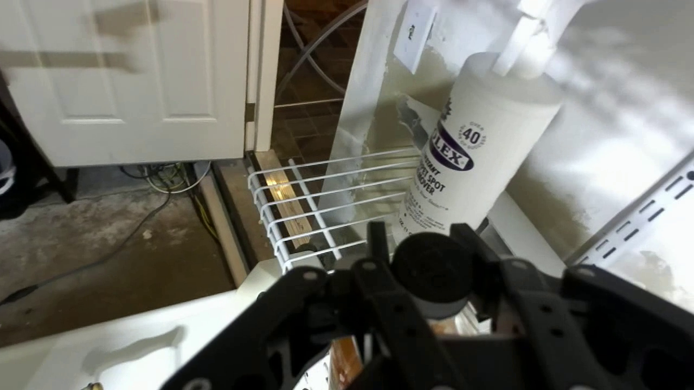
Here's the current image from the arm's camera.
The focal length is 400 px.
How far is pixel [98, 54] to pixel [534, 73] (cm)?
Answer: 147.0 centimeters.
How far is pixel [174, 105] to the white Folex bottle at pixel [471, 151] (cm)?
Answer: 150.8 centimeters.
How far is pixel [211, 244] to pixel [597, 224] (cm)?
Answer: 153.9 centimeters.
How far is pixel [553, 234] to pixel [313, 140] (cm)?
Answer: 171.1 centimeters.
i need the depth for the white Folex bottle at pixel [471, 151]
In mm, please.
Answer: 313 millimeters.
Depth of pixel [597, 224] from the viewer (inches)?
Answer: 16.7 inches.
